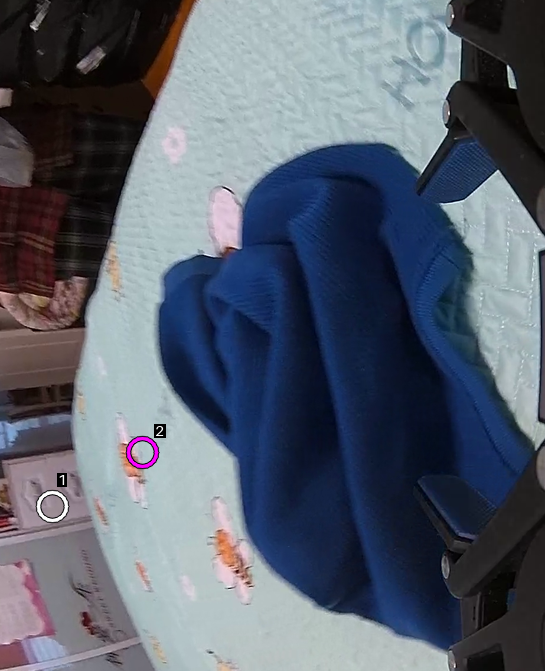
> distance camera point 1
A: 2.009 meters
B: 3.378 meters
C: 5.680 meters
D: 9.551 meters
A: 2.009 meters
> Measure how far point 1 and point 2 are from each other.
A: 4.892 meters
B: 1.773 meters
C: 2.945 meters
B: 1.773 meters
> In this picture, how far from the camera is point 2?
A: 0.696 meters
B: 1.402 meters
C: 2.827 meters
A: 0.696 meters
